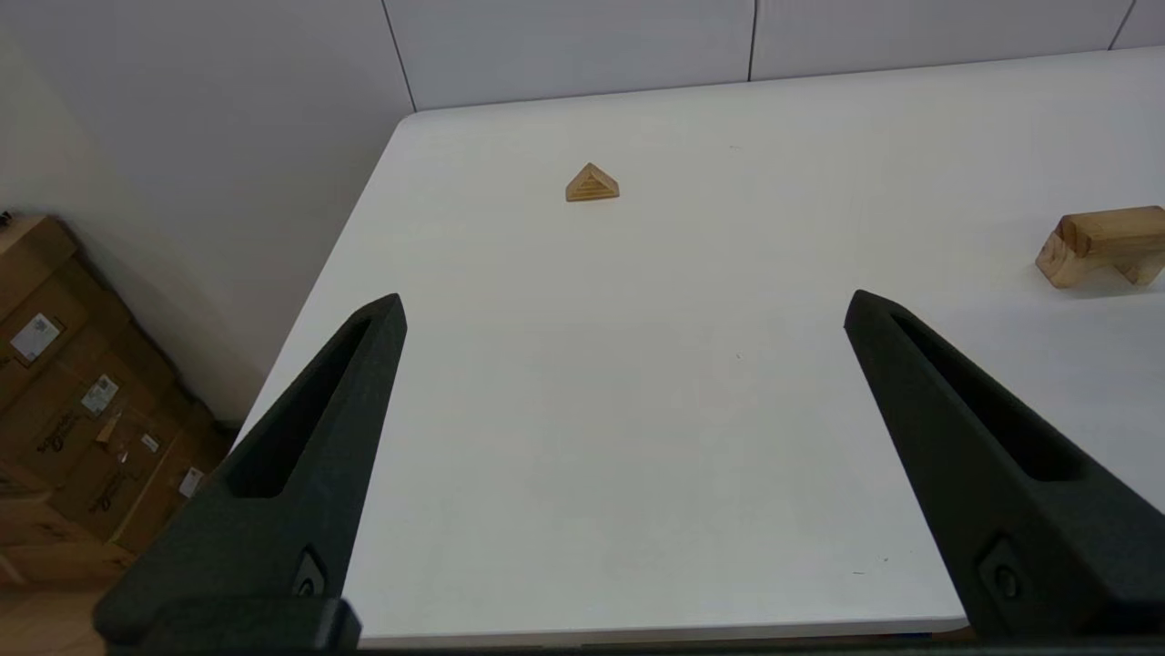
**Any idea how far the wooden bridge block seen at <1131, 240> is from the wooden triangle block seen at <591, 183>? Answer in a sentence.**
The Euclidean distance from the wooden bridge block seen at <1131, 240> to the wooden triangle block seen at <591, 183> measures 38.2 centimeters.

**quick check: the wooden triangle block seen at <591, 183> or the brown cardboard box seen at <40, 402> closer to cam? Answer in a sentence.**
Weighing the wooden triangle block seen at <591, 183> against the brown cardboard box seen at <40, 402> for camera distance, the nearer is the wooden triangle block.

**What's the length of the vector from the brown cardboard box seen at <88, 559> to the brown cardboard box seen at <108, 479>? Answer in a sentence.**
In the real scene, the brown cardboard box seen at <88, 559> and the brown cardboard box seen at <108, 479> are separated by 16.8 centimeters, point to point.

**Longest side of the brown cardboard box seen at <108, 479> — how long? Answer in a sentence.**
End to end, the brown cardboard box seen at <108, 479> spans about 26.0 centimeters.

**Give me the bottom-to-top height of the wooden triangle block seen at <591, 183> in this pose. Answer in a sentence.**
As it sits, the wooden triangle block seen at <591, 183> is 2.1 centimeters tall.

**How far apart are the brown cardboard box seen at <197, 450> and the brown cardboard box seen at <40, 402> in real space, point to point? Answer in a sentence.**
Taking depth into account, the brown cardboard box seen at <197, 450> and the brown cardboard box seen at <40, 402> are 37.1 centimeters apart.

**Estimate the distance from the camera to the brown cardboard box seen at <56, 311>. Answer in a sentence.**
From the lens, the brown cardboard box seen at <56, 311> is about 87.9 centimeters away.

